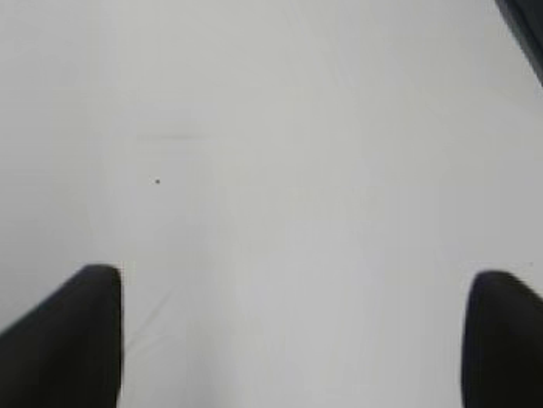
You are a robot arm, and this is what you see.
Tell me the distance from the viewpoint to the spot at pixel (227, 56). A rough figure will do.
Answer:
Approximately 460mm.
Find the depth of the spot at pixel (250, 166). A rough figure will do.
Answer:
Estimated at 426mm.
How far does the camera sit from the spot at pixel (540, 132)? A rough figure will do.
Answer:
452mm, roughly.
